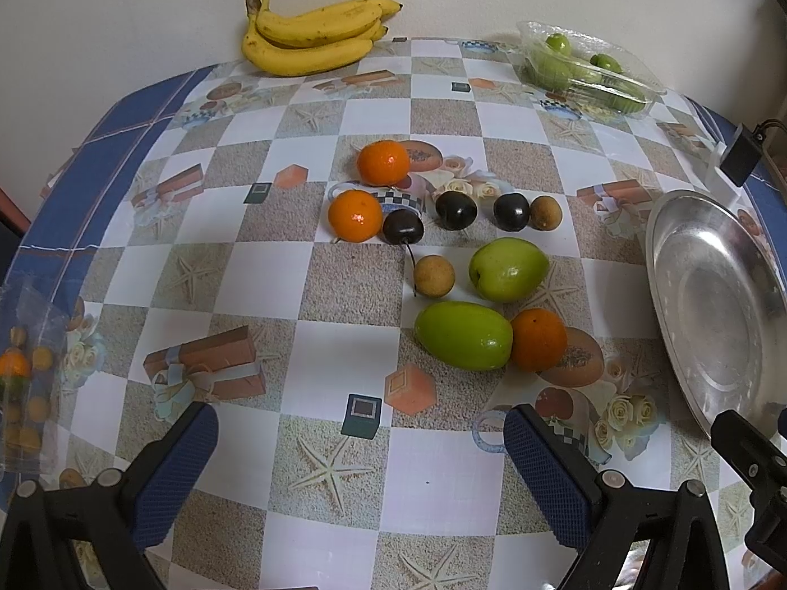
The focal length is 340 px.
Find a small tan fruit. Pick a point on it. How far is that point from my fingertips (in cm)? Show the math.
Where the fingertips would meet: at (357, 392), depth ≈ 13.1 cm
Small tan fruit: at (434, 274), depth ≈ 20.3 cm
Ahead = object depth − fingertip depth = 20.3 − 13.1 = 7.2 cm
Right of the fingertips ≈ 4.6 cm
Down from the fingertips ≈ -5.2 cm
Total distance = √(ahead² + right² + down²) = √(7.2² + 4.6² + (-5.2)²) = 10.0 cm
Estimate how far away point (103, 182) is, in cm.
34.5
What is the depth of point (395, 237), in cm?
22.6
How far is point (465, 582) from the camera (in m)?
0.139
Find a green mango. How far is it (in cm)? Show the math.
Position in the image: (465, 335)
Edge pixels: (456, 367), (469, 302)
Size in the image = √((469 − 456)² + (367 − 302)²) = 66 px
Real size ≈ 3.6 cm
Depth = focal length × real size ÷ size in the image = 340 × 3.6 ÷ 66 = 18.5 cm
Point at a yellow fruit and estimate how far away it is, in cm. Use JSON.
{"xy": [322, 28], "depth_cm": 31.8}
